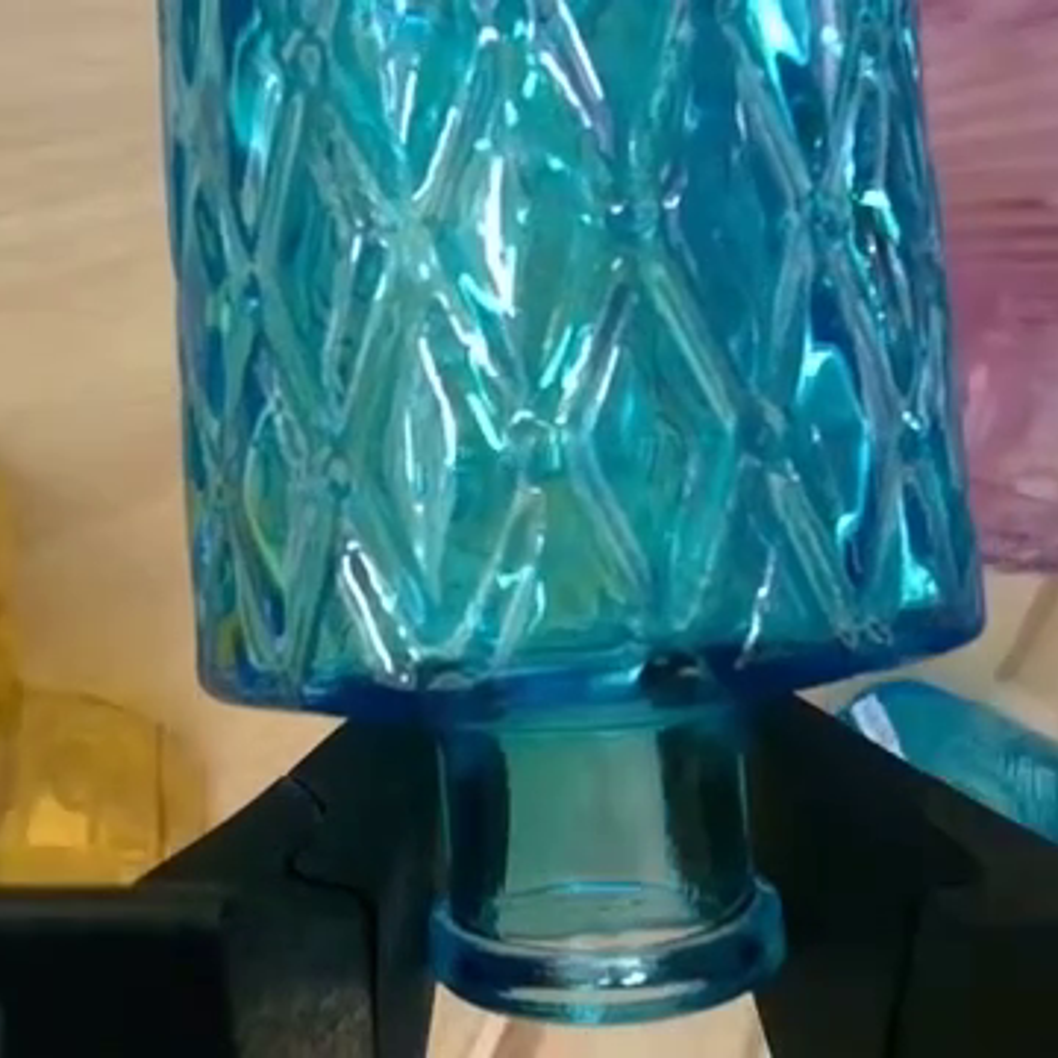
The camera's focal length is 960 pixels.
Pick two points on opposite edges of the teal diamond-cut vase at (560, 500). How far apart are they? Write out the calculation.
Actual size: about 6.6 cm
Edges: (188, 525), (963, 474)
Size in the image = sqrt((963 - 188)^2 + (525 - 474)^2) = 777 px
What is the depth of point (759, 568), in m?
0.07
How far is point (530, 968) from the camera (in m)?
0.08
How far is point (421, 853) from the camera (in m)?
0.08
